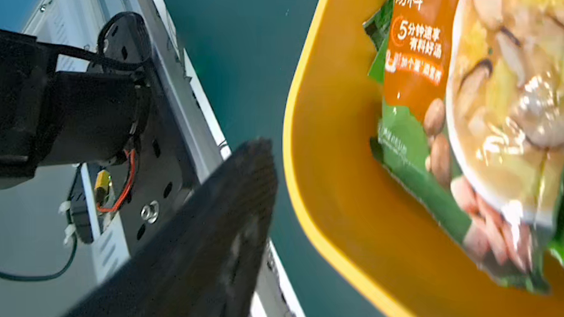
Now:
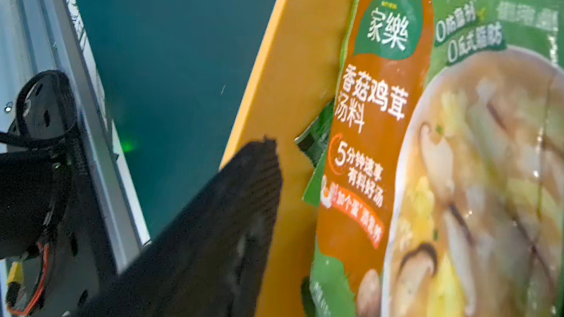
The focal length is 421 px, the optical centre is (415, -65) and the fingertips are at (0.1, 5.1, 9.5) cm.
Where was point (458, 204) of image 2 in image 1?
[507, 26]
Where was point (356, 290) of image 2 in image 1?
[422, 118]
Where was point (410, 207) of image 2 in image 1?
[466, 46]
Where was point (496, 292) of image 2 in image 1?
[540, 66]
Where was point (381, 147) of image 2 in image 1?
[438, 15]
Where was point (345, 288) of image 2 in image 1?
[412, 121]
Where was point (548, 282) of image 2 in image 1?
out of view
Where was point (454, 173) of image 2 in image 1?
[503, 8]
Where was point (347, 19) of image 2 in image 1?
out of view
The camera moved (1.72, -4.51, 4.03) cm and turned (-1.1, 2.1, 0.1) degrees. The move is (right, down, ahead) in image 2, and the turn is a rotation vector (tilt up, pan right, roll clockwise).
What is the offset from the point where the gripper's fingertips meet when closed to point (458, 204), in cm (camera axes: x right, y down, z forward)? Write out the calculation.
Match in image 1: (507, 26)
Lens distortion: small
Corrected for the turn = (507, 26) rotated by (1.1, -2.1, -0.1) degrees = (491, 17)
Shift in y = 17 - 204 = -187 px
Pixels from centre = 17 - (-65) = 82 px
Depth = (focal length * move down - pixels from centre * move ahead) / shift = (421 * (-4.51) - 82 * 4.03) / (-187) = (-1898.71 - 330.46) / (-187) = -2229.17 / (-187) = 11.9 cm
Right of the camera ~ 1.2 cm
Down from the camera ~ 7.1 cm
From the fingertips = (right, down, depth) - fingertips = (1.2, 7.1, 11.9) - (0.1, 5.1, 9.5) = (1.1, 2.0, 2.4) cm
If I closed now, would that point be between the fingertips? no
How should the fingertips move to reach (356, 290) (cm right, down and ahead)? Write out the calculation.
Match in image 1: (422, 118)
Lens distortion: small
Corrected for the turn = (422, 118) rotated by (1.1, -2.1, -0.1) degrees = (407, 108)
Shift in y = 108 - 290 = -182 px
Pixels from centre = 108 - (-65) = 173 px
Depth = (focal length * move down - pixels from centre * move ahead) / shift = (421 * (-4.51) - 173 * 4.03) / (-182) = (-1898.71 - 697.19) / (-182) = -2595.9 / (-182) = 14.3 cm
Right of the camera ~ -2.0 cm
Down from the camera ~ 11.3 cm
From the fingertips = (right, down, depth) - fingertips = (-2.0, 11.3, 14.3) - (0.1, 5.1, 9.5) = (-2.1, 6.2, 4.8) cm
If I closed now, would that point be between the fingertips? no
